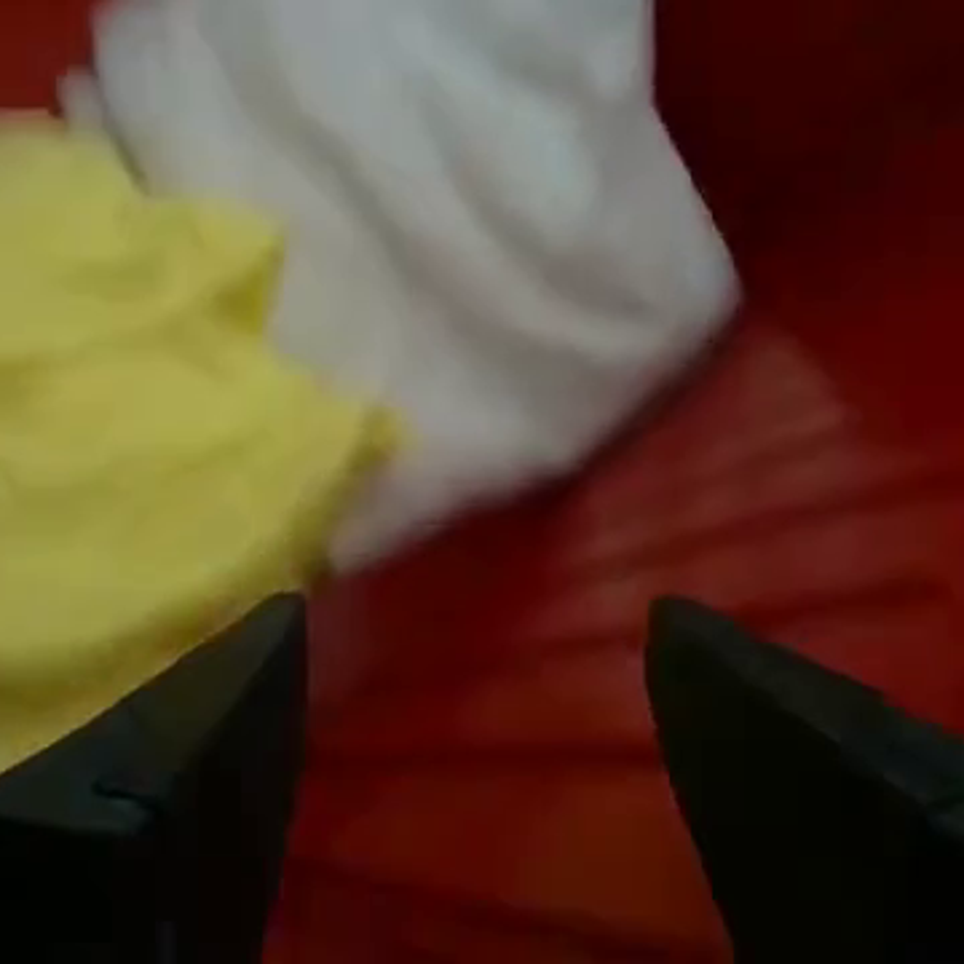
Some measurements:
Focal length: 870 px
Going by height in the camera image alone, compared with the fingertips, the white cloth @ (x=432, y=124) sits higher.
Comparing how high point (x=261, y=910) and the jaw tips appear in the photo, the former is lower.
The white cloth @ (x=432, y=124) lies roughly 23.7 cm from the fingertips.
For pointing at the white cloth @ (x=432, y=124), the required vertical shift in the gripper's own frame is up.
